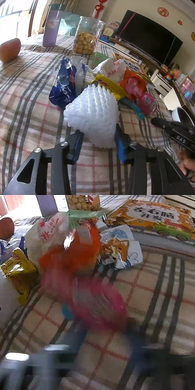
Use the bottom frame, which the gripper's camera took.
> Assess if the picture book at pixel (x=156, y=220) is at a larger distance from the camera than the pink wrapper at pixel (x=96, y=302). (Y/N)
Y
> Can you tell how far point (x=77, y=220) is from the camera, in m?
Approximately 0.220 m
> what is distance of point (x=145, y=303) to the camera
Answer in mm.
Approximately 131 mm
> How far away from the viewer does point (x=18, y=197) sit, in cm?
Approximately 231.8 cm
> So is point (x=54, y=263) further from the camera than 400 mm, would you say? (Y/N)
N
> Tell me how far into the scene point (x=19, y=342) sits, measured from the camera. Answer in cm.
Approximately 13.3 cm
